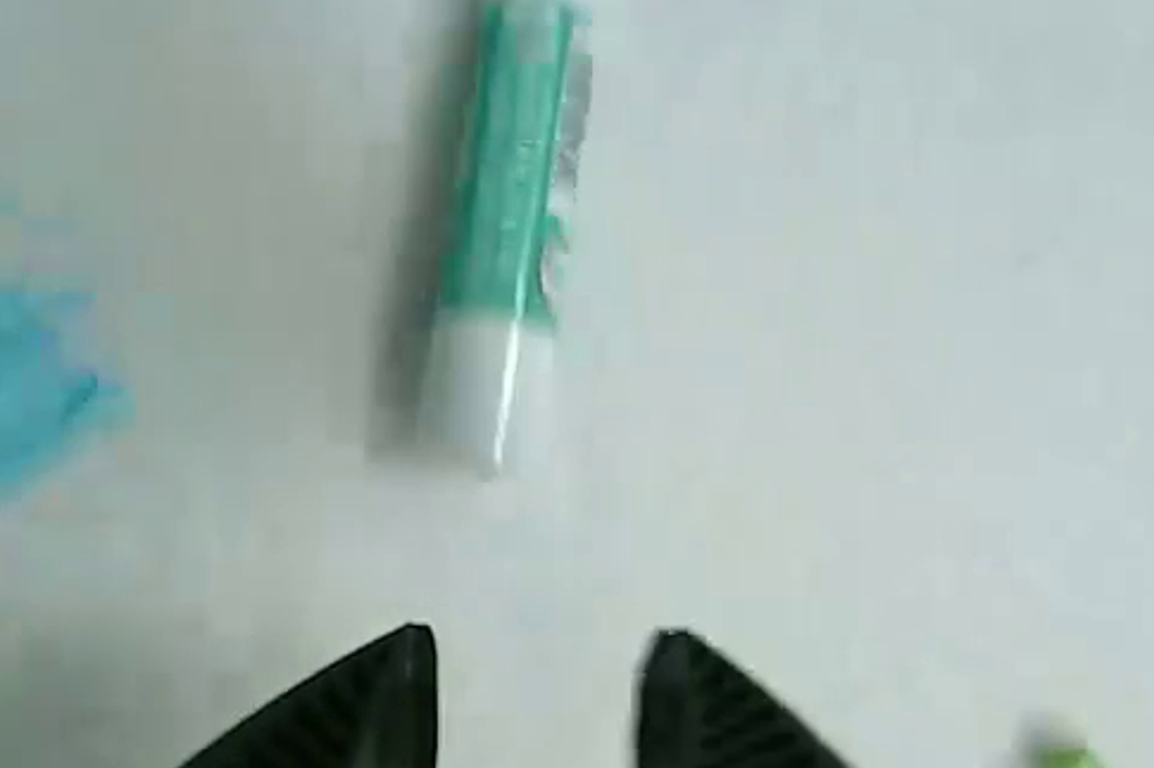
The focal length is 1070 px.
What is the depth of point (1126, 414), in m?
0.197
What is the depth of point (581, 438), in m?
0.192
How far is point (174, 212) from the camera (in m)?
0.190
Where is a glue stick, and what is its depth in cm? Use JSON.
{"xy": [517, 165], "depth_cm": 18.8}
